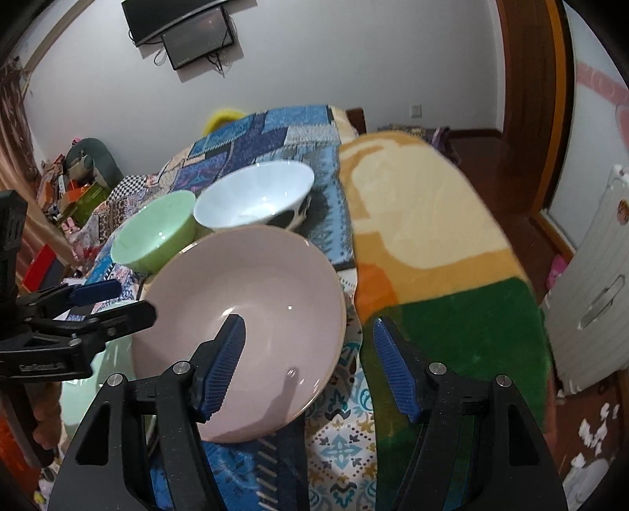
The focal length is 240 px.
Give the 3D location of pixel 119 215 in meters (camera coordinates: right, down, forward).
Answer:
(-0.822, -0.201, 0.819)

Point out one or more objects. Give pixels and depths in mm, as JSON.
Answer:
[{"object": "green bowl", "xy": [155, 232], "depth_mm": 325}, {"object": "pink plate", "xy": [282, 334], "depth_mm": 178}]

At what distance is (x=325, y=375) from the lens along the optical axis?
11.3cm

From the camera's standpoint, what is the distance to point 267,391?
14.4 cm

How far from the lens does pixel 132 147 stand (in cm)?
125.6

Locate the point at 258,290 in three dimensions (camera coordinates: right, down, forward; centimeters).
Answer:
(-4.1, 2.5, 20.1)

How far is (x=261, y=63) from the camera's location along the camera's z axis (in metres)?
1.058

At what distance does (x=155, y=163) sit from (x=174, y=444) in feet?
6.157

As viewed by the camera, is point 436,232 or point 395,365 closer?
point 395,365

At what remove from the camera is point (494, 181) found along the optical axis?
1.138 m

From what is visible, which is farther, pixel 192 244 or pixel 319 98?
pixel 319 98

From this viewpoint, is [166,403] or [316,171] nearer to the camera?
[166,403]

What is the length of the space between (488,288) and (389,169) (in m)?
0.172

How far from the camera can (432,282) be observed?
16.6cm

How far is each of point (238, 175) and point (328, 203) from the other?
0.136 m

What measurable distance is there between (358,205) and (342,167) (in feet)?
0.256

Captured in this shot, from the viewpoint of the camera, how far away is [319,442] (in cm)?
11.8

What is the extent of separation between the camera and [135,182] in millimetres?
849
